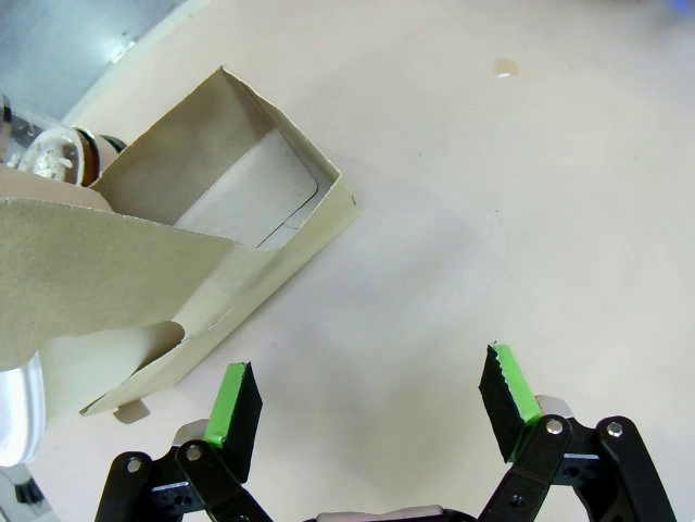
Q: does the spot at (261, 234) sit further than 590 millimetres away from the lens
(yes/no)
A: no
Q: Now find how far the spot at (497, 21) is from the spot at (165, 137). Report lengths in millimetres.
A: 237
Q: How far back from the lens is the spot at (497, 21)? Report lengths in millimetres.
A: 233
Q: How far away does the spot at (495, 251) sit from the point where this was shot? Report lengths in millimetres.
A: 227
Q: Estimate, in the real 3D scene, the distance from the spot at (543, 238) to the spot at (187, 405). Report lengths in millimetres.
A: 261
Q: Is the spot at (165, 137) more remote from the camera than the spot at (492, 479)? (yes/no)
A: no
